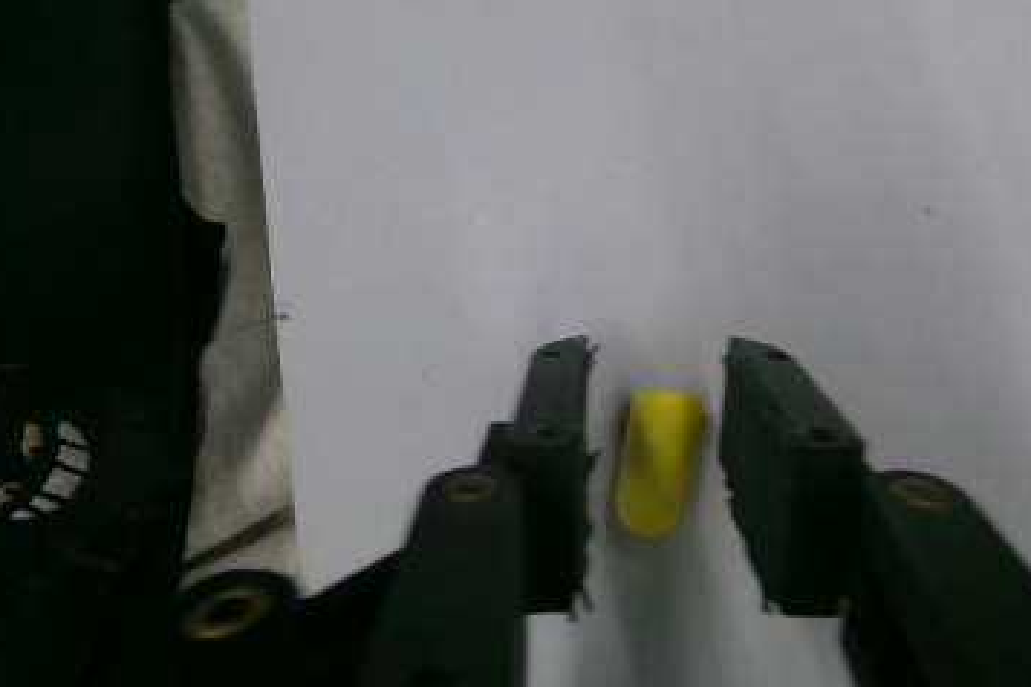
Prompt: What width must the gripper clear to close on the small yellow earplug at (665, 411) in centimeters?
Response: Best guess: 1.1 centimeters.

Prompt: How much distance separates the camera from the small yellow earplug at (665, 411) in centimeters?
Response: 10.5 centimeters, roughly.

Prompt: What's the overall length of the small yellow earplug at (665, 411) in centimeters?
Response: 2.5 centimeters end to end.

